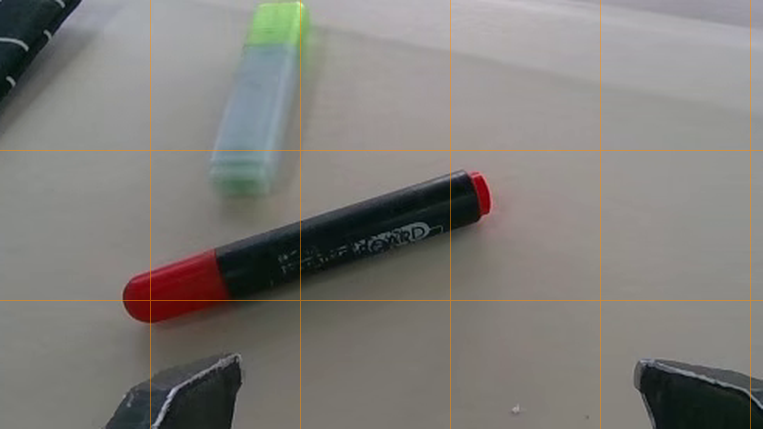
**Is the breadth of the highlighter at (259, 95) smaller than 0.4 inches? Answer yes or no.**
No

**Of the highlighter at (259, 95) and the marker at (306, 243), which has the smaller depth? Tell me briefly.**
Going with the marker.

